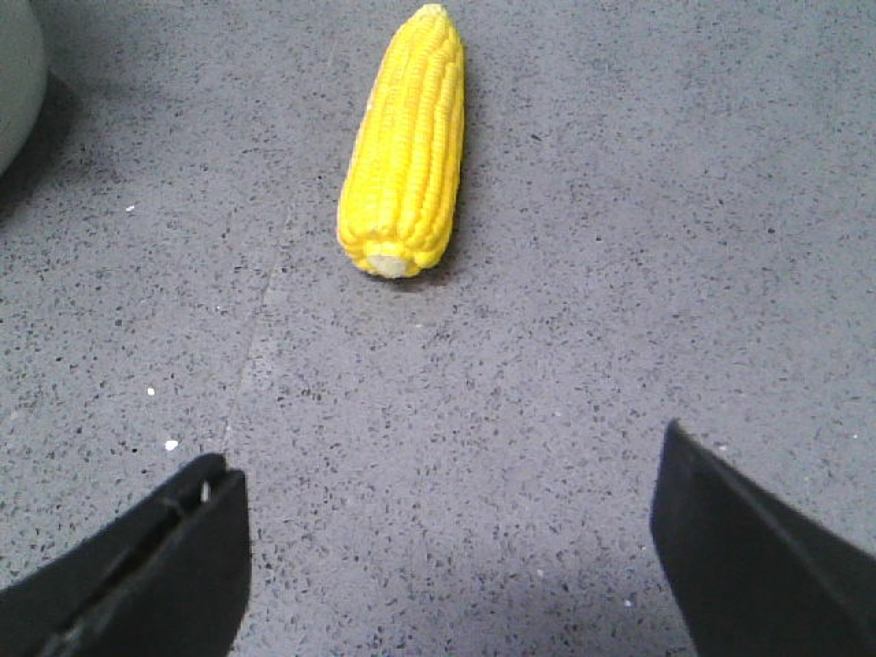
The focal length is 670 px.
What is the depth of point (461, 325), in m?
0.304
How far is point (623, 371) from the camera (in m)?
0.290
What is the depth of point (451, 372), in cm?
29.1
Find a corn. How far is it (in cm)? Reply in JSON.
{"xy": [397, 204], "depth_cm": 28.5}
